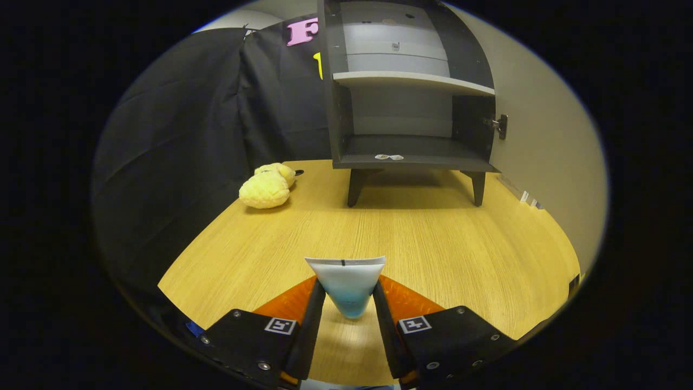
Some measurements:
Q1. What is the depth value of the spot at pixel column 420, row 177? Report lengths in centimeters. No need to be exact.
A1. 49 centimeters

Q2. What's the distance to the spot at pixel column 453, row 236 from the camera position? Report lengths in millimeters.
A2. 300 millimeters

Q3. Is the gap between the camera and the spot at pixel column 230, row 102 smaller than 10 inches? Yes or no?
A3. No

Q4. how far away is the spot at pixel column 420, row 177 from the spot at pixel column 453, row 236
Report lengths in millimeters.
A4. 250 millimeters

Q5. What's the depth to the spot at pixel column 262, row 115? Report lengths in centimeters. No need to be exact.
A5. 70 centimeters

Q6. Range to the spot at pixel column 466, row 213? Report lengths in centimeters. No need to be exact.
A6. 35 centimeters

